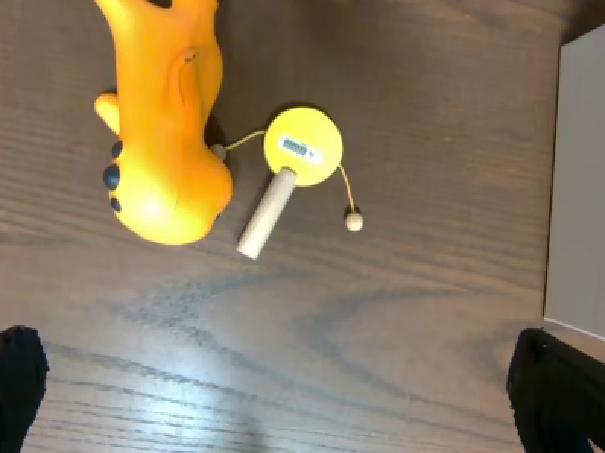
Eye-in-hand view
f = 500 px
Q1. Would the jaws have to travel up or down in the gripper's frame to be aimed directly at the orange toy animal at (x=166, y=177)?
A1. down

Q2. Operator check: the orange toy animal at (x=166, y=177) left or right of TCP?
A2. left

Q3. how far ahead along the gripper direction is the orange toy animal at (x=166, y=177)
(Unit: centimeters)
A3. 15.6

